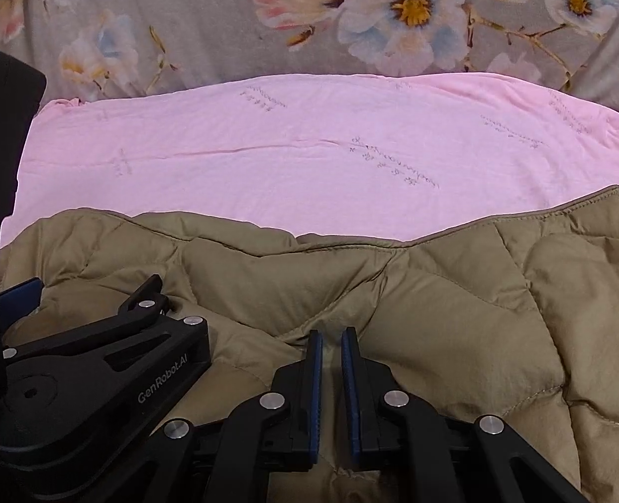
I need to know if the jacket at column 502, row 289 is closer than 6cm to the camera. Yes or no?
No
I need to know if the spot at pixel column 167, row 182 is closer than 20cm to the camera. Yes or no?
No
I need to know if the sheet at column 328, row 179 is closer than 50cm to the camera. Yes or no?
Yes
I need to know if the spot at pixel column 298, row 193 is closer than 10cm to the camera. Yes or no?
No
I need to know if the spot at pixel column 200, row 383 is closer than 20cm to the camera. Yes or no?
Yes
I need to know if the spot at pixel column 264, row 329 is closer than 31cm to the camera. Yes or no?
Yes
